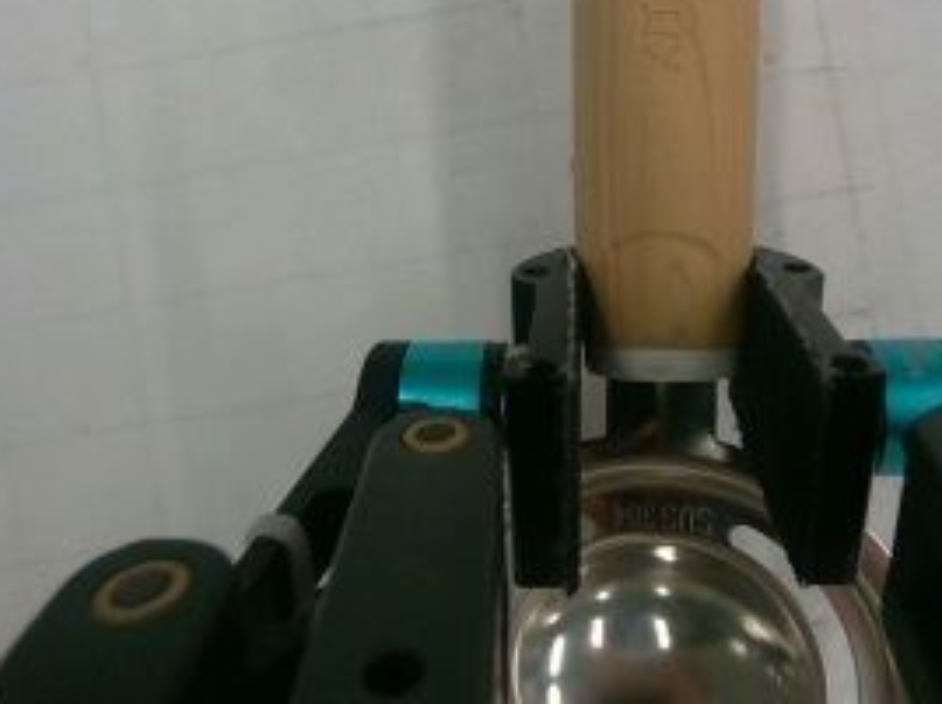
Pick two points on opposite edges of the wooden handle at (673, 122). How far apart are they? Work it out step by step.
Real size ≈ 1.8 cm
Endpoints: (576, 122), (754, 122)
Apparent size = 754 − 576 = 178 px
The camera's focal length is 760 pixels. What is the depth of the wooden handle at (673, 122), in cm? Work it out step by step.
Depth = focal length × real size ÷ apparent size = 760 × 1.8 ÷ 178 = 7.7 cm
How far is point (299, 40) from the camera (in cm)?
12.1
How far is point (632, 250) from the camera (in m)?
0.076
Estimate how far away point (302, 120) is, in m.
0.121
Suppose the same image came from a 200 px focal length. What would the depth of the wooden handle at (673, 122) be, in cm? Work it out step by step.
Depth = focal length × real size ÷ apparent size = 200 × 1.8 ÷ 178 = 2.0 cm
